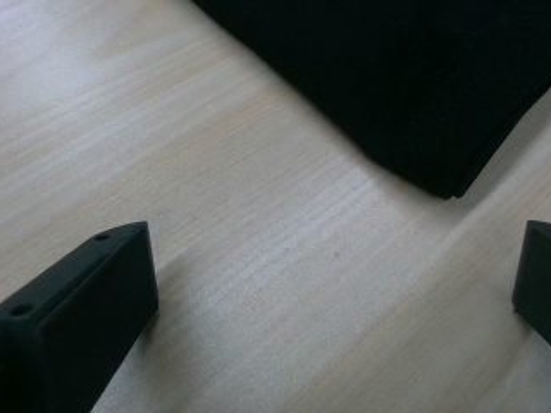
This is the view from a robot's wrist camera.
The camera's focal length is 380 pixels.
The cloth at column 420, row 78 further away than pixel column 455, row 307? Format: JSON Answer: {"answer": true}
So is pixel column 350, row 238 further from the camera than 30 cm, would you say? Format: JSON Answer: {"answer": false}
